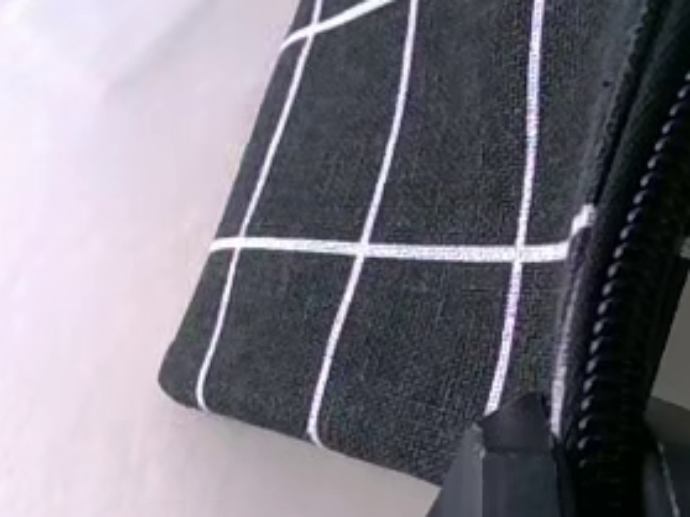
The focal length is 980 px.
**Question:** Range to the pouch at (x=451, y=159) in centimeters? A rough figure will do. Digits only.
**Answer:** 15

**Question:** Which lies at a shorter distance from the camera: point (x=30, y=6) or point (x=23, y=213)?
**Answer:** point (x=23, y=213)

**Question:** Camera distance of point (x=372, y=107) in centimeters? A rough figure will do. Digits only.
**Answer:** 18

**Question:** Compute the depth of point (x=201, y=82) in camera coordinates. Give it in centimeters. A rough figure will do. Digits only.
**Answer:** 23

**Question:** how far away is point (x=654, y=444) from the camera in this shot
Give it in centimeters. A rough figure will do. Digits only.
**Answer:** 8

